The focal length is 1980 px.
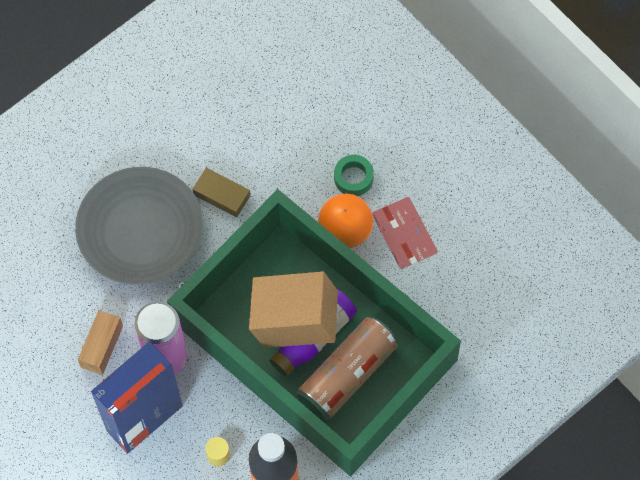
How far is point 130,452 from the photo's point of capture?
2.41 meters

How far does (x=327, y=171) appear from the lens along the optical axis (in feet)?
8.37

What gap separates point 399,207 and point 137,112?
0.37m

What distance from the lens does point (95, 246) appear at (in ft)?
8.21

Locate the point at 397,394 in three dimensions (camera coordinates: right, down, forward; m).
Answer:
(0.093, 0.184, 2.358)

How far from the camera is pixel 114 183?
252.9 centimetres

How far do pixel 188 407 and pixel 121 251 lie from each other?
22.5 centimetres

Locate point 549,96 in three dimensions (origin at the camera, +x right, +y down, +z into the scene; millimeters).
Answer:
(311, -194, 2673)

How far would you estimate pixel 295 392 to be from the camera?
2.44 metres

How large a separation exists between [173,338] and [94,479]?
0.695ft

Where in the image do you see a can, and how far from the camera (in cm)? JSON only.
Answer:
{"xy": [162, 332], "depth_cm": 232.9}

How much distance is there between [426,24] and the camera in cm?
287.0

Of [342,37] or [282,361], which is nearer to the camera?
[282,361]

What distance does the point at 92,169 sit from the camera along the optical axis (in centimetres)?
255.6

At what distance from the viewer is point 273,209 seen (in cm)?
245.7

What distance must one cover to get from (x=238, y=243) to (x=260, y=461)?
30.9 cm

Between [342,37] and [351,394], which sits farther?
[342,37]
